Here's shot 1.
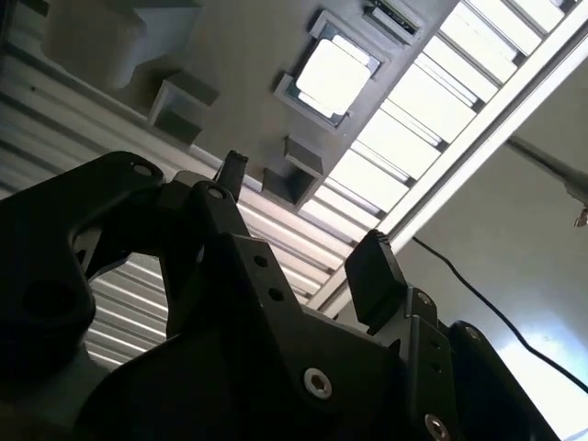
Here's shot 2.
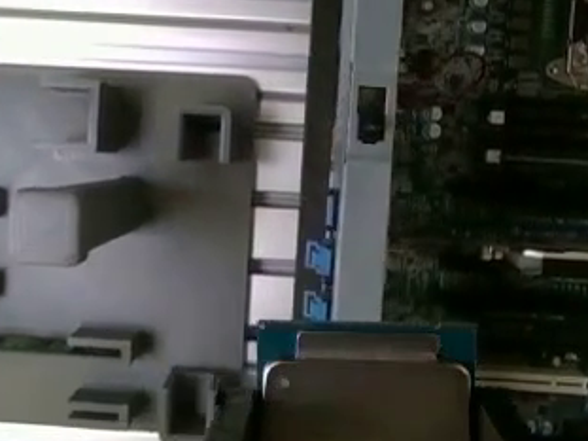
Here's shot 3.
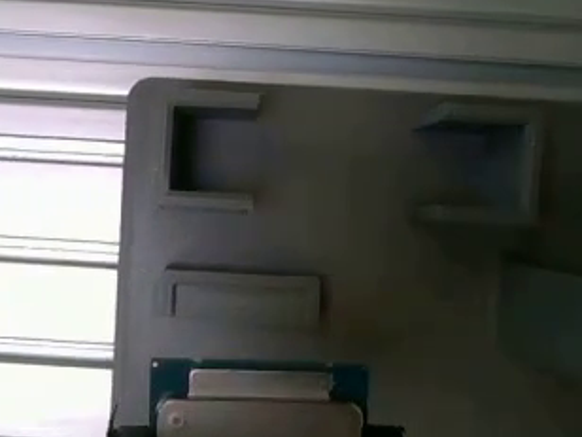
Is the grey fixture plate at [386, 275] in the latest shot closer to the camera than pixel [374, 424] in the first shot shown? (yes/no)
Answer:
No.
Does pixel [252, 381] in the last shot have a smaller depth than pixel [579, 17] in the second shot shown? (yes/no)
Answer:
Yes.
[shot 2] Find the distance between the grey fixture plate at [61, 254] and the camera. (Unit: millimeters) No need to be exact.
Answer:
292 mm.
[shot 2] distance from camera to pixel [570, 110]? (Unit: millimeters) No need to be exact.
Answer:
400 mm.
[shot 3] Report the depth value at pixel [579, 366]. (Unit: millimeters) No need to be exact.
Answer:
229 mm.
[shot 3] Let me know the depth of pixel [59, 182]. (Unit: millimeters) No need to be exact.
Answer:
282 mm.
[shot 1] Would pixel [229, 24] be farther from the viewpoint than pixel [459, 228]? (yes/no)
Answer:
No.
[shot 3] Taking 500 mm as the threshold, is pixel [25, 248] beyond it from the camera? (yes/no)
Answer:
No.
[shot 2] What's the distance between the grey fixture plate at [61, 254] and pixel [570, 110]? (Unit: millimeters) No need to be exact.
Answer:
273 mm.
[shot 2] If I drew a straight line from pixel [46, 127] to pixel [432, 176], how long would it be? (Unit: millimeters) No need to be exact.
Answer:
219 mm.
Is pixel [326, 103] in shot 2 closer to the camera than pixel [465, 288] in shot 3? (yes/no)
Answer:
No.
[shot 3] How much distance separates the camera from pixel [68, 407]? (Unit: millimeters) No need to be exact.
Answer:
285 mm.
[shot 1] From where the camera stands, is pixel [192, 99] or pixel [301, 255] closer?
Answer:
Pixel [192, 99].
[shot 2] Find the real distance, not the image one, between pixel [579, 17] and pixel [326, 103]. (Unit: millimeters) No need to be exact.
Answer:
145 mm.
